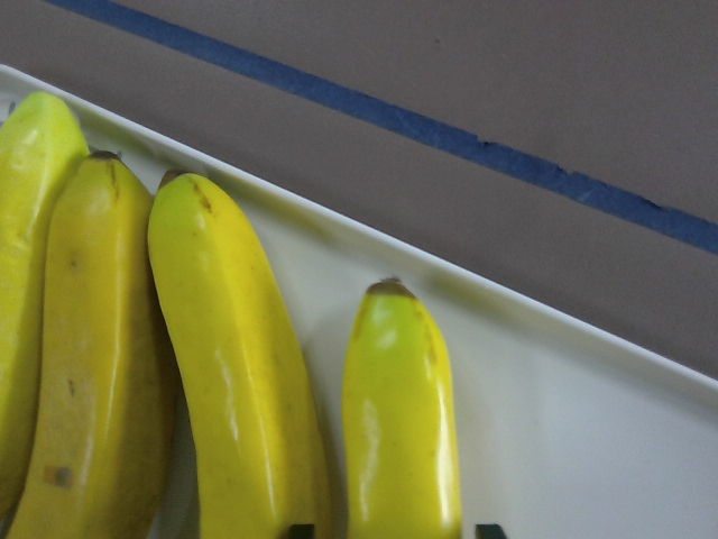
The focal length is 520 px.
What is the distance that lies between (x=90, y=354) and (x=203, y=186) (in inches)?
2.55

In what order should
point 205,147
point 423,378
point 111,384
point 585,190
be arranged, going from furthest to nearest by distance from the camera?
1. point 205,147
2. point 585,190
3. point 111,384
4. point 423,378

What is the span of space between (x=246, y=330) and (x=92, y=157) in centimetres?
8.7

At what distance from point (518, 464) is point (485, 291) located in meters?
0.059

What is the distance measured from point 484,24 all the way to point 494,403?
0.457 feet

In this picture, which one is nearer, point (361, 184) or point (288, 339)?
point (288, 339)

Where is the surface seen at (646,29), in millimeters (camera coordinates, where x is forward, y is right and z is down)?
(188, 104, -88)

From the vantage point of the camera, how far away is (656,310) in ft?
0.580

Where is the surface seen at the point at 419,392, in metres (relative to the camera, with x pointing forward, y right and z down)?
(0.142, 0.016, 0.033)

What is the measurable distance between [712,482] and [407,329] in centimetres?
11.4

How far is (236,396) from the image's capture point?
0.155 metres

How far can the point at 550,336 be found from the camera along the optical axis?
0.581ft

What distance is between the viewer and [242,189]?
0.643ft

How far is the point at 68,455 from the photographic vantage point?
0.162m

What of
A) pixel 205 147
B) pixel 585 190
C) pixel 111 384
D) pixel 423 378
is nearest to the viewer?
pixel 423 378

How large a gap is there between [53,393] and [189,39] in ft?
0.472

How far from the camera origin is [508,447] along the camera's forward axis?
0.176m

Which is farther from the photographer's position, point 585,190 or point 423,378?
point 585,190

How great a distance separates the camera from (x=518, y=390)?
178 mm

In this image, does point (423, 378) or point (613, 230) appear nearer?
point (423, 378)

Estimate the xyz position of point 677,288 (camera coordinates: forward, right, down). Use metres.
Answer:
(0.177, 0.108, 0.005)

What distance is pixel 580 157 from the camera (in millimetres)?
186

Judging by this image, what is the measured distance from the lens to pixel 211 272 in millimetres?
165
